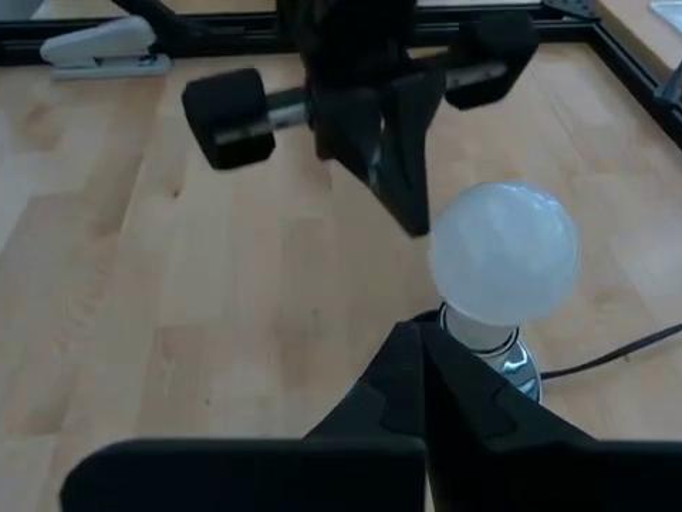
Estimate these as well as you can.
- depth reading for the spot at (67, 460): 27.1 centimetres
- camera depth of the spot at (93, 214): 39.7 centimetres
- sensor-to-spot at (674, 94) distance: 45.7 centimetres
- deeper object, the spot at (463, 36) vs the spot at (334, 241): the spot at (334, 241)
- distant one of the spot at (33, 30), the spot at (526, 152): the spot at (33, 30)
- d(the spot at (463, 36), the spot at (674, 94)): 35.4 centimetres
